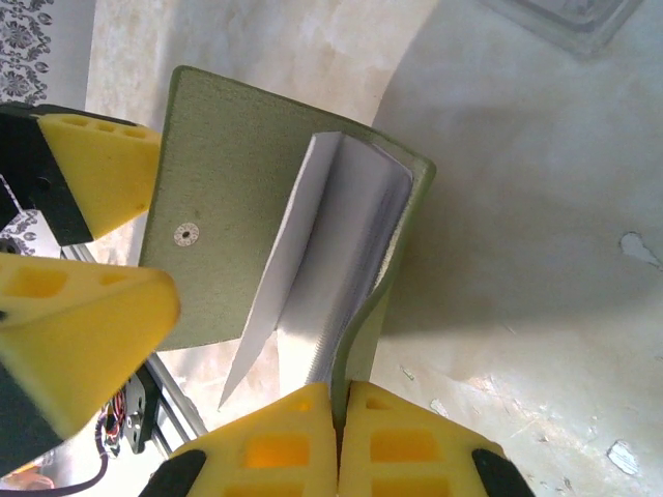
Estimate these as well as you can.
How far is the spot at pixel (111, 305) from where the picture was taken? A rough figure will do. 4 inches
How far is the spot at pixel (409, 323) from where the picture was taken? A rough figure will do. 6 inches
How far is the spot at pixel (145, 119) from where the picture was taken? A rough figure will do. 14 inches
How far is the spot at pixel (524, 175) from where the picture was taken? A rough figure will do. 5 inches
How far is the spot at pixel (387, 66) from where the picture was taken? A rough figure will do. 6 inches
How far is the spot at pixel (484, 390) from where the picture was taken? A rough figure will do. 5 inches
I want to know how far the spot at pixel (276, 181) is from the camera. A rough figure will do. 6 inches
From the spot at pixel (524, 175), how far is the spot at pixel (111, 305)? A rough figure will do. 5 inches
